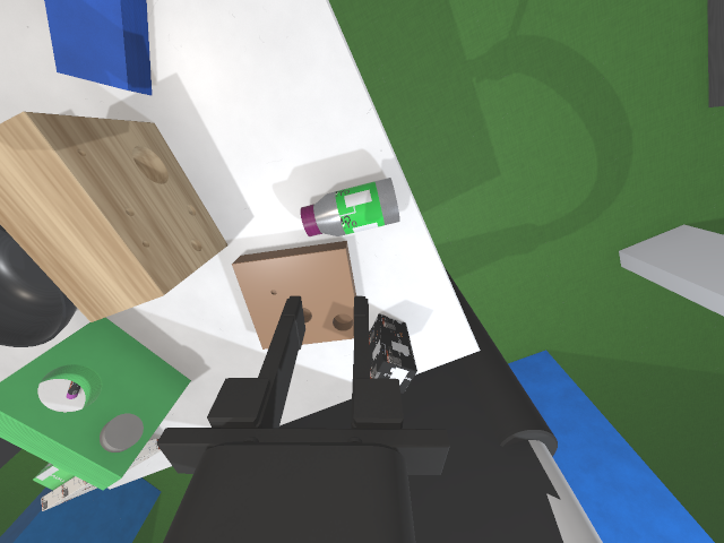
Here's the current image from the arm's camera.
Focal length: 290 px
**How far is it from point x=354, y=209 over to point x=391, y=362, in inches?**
5.9 inches

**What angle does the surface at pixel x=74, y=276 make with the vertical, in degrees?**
90°

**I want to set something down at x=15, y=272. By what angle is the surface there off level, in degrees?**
5°

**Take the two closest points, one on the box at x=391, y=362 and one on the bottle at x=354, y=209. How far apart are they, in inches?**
4.5 inches

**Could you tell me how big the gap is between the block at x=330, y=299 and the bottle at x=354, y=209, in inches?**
0.5 inches

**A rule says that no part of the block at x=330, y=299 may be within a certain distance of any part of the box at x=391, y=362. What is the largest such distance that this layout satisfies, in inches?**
0.5 inches

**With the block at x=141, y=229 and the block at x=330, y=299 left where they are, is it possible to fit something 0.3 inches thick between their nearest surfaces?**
yes

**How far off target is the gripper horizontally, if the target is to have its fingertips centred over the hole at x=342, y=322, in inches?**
4.0 inches

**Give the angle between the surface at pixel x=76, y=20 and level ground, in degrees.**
0°

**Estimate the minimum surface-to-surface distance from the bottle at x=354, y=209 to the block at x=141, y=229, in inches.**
3.9 inches

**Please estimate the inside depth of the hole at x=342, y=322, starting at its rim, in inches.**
0.6 inches

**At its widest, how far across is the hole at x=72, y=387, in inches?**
2.0 inches

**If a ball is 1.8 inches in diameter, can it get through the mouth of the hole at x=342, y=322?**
no

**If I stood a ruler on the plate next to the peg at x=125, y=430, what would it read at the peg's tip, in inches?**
0.4 inches

